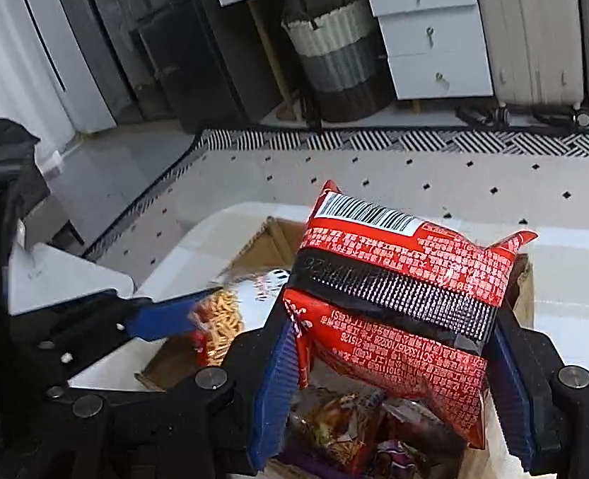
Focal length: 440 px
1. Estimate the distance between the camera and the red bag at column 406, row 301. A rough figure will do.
0.1 m
